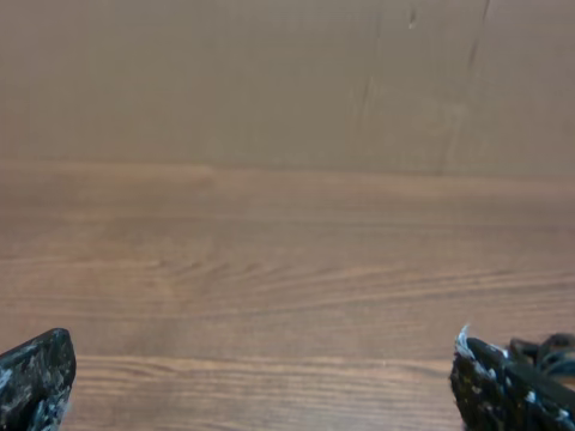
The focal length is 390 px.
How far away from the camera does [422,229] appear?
49.1 centimetres

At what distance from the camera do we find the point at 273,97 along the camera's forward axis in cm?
57.7

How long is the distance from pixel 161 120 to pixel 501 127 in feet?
1.73

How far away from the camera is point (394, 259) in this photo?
0.43 metres

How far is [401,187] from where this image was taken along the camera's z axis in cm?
59.5

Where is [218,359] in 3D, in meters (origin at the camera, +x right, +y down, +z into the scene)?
(-0.053, 0.111, 0.296)

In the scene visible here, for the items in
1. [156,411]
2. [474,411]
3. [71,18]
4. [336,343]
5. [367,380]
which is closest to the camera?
[474,411]

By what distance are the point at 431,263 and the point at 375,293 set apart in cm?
9.0

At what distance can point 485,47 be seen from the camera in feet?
1.85

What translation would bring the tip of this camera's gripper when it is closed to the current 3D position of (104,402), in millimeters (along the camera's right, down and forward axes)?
(-119, 94, 162)

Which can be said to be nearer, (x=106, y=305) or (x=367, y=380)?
(x=367, y=380)

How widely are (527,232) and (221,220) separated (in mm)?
387

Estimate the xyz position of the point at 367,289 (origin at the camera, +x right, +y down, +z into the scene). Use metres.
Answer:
(0.077, 0.072, 0.383)

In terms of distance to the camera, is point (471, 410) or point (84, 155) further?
point (84, 155)

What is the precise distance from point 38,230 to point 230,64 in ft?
1.09

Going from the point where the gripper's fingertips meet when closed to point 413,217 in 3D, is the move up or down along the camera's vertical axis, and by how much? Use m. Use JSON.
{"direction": "up", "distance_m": 0.032}

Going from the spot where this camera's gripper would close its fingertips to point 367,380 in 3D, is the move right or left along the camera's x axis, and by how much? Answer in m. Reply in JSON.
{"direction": "right", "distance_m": 0.065}

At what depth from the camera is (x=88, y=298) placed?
342 mm

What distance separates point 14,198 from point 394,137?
0.55m

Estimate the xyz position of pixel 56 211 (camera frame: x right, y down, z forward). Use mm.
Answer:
(-286, -5, 468)

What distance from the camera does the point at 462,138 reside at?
0.62 meters

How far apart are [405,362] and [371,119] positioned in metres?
0.39

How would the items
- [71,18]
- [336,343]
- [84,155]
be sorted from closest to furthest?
[336,343], [71,18], [84,155]

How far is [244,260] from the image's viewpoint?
1.343 ft

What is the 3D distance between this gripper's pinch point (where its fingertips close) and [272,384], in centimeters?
20.7

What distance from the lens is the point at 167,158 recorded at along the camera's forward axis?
61.1 centimetres

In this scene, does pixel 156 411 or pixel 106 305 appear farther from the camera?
pixel 106 305
